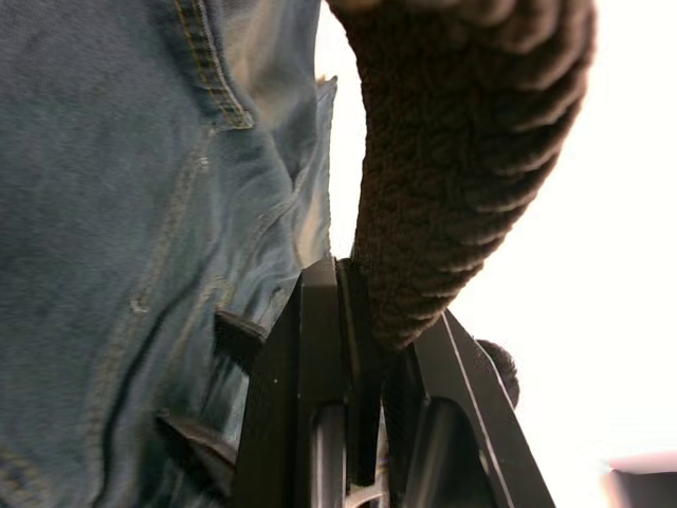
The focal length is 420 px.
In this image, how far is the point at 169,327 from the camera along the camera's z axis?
190 millimetres

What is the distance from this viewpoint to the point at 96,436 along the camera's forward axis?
5.72 inches

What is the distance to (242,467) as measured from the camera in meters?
0.056

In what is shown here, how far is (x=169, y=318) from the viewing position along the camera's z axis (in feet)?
0.621

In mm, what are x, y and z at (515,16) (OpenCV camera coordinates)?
(21, -27, 48)

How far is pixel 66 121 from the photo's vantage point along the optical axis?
114 mm

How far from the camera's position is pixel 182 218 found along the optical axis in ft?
0.627

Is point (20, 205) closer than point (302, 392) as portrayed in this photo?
No

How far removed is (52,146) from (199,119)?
0.267ft

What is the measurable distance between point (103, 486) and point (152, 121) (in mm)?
133

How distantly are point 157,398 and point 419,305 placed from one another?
161 mm

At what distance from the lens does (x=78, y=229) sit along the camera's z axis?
0.411ft

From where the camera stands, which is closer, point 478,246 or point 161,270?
point 478,246

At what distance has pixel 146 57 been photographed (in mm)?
140

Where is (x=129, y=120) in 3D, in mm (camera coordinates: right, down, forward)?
(-69, -44, 141)

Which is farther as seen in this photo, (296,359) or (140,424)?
(140,424)

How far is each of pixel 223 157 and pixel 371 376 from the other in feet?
0.586
